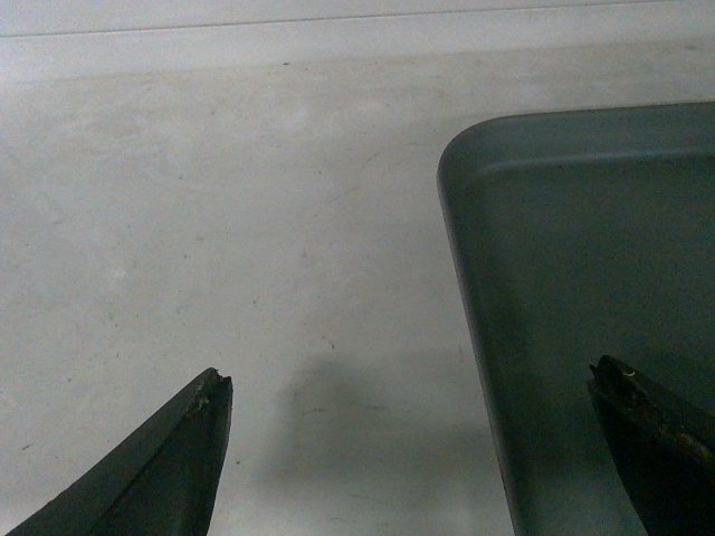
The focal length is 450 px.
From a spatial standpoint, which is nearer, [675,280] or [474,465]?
[474,465]

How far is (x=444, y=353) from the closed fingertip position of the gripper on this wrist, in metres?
0.03

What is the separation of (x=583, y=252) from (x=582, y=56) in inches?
5.57

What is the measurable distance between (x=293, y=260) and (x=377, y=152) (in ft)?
0.21

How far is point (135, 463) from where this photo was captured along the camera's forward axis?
69mm

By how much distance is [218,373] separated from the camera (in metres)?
0.09

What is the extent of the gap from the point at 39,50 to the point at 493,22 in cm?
22.7

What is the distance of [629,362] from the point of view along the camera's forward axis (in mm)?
120

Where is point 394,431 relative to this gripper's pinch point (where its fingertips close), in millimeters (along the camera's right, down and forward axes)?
(-2, 16, 13)

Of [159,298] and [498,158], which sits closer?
[159,298]

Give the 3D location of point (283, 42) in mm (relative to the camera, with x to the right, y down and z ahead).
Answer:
(-43, -119, 226)

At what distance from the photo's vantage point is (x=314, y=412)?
118 millimetres

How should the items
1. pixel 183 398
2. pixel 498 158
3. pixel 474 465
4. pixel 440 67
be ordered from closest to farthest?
pixel 183 398, pixel 474 465, pixel 498 158, pixel 440 67

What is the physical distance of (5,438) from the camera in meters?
0.12

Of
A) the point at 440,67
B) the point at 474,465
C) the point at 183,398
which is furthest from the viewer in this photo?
the point at 440,67

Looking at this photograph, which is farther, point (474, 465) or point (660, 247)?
point (660, 247)

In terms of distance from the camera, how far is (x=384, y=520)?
101 mm

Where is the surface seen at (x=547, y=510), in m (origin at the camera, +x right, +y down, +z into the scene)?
(0.040, 0.052, 0.100)

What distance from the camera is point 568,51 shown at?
9.11 inches

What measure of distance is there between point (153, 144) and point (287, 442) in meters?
0.15

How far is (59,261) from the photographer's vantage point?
0.512ft

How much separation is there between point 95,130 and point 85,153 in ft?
0.06

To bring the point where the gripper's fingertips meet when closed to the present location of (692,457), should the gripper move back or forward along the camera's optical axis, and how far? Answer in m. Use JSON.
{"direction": "back", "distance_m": 0.029}

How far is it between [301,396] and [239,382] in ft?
0.06

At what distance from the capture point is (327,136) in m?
0.19

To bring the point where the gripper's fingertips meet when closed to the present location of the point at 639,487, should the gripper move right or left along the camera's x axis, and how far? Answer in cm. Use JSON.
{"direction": "right", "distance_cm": 4.2}

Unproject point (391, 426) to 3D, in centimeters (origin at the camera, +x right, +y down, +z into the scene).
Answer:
(0.6, 3.8, 11.4)
